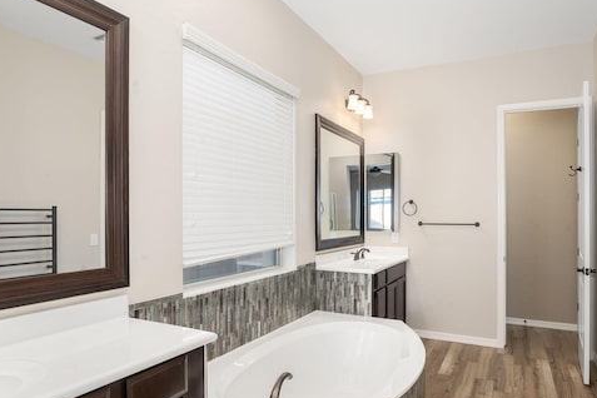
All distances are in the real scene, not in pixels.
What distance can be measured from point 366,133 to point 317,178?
53.8 inches

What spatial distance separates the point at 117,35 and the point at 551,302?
15.6 feet

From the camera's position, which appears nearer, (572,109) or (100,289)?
(100,289)

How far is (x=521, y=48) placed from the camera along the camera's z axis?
3.68 meters

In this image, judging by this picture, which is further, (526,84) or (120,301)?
(526,84)

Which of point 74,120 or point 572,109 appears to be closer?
point 74,120

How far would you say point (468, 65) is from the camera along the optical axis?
3.98 metres

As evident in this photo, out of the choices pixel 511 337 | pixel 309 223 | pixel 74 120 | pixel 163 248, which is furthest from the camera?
pixel 511 337

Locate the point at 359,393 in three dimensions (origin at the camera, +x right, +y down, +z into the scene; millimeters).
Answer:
(401, 1262, 2590)

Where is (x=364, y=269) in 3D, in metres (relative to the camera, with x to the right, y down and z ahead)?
(0.54, 0.58, 3.27)

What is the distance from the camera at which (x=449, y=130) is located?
13.2ft

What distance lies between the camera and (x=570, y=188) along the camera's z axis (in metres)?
4.28

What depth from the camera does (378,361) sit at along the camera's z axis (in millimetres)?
2692

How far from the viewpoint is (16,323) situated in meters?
1.40

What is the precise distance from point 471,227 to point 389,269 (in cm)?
98

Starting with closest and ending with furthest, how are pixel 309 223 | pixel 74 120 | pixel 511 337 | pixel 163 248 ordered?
pixel 74 120 → pixel 163 248 → pixel 309 223 → pixel 511 337

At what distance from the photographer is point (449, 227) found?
3997mm

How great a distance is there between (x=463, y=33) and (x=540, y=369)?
2.85 metres

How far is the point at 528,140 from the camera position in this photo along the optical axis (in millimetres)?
4506

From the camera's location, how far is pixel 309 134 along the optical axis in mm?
3304

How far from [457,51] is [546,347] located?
2918mm

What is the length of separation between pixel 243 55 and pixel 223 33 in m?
0.19

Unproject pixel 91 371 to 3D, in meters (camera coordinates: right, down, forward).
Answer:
(-0.57, 0.48, 1.15)
